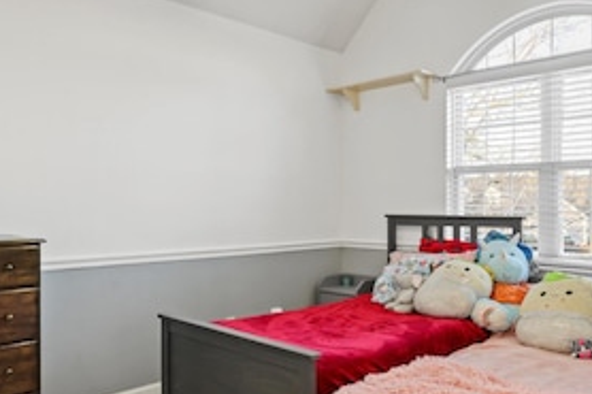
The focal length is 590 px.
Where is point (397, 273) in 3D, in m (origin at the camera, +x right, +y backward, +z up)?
(0.67, -3.77, -0.50)

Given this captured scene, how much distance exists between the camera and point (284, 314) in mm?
3470

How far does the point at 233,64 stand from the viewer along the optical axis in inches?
175

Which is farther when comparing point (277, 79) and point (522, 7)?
point (277, 79)

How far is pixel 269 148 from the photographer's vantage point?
15.4ft

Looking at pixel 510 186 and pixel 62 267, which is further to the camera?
pixel 510 186

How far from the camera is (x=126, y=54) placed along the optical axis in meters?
3.83

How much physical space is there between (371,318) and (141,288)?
1554mm

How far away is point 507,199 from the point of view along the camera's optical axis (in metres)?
4.20

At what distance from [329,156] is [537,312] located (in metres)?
2.50

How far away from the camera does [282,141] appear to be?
15.7 ft

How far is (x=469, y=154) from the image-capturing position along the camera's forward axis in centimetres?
442

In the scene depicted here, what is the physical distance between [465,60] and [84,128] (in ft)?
8.99

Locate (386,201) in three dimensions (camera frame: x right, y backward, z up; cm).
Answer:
(77, -489, -4)

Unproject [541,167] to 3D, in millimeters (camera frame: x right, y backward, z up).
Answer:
(1726, -4016, 206)

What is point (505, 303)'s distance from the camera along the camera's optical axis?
3480 millimetres

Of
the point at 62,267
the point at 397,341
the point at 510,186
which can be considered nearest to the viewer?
the point at 397,341

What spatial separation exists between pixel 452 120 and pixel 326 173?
3.94 ft

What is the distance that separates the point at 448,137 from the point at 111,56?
8.18 ft

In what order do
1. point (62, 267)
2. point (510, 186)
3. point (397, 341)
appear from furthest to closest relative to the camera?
point (510, 186), point (62, 267), point (397, 341)

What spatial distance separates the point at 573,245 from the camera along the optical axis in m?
3.86

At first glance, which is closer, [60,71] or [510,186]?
[60,71]

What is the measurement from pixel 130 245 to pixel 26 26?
1435 mm
